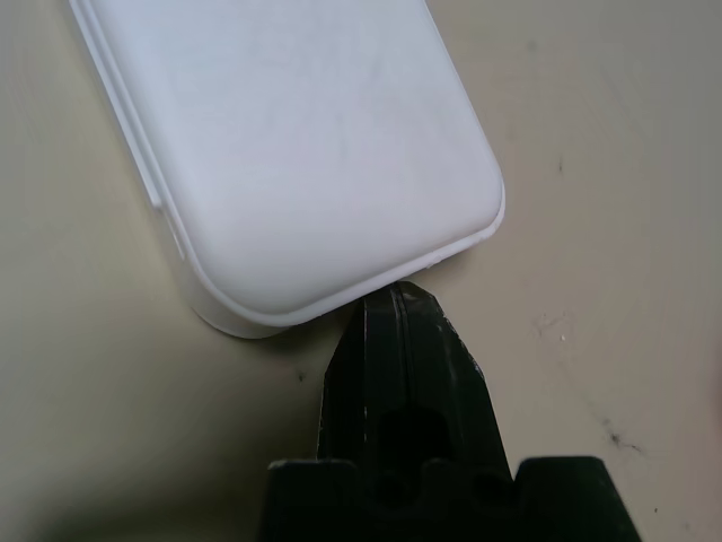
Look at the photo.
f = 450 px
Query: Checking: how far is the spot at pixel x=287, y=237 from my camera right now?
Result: The camera is 10.0 cm from the spot at pixel x=287, y=237.
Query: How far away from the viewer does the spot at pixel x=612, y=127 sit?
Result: Maybe 18.3 cm.
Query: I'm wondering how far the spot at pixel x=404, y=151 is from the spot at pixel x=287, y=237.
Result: Looks like 3.9 cm.
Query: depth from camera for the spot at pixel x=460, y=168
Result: Estimated at 12.2 cm.
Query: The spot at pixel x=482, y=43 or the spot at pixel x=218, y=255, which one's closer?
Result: Going with the spot at pixel x=218, y=255.
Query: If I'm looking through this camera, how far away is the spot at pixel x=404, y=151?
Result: About 11.5 cm from the camera.
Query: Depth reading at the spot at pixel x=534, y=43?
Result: It's roughly 17.6 cm from the lens.
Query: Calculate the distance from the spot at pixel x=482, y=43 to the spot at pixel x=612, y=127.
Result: Around 6.7 cm, point to point.
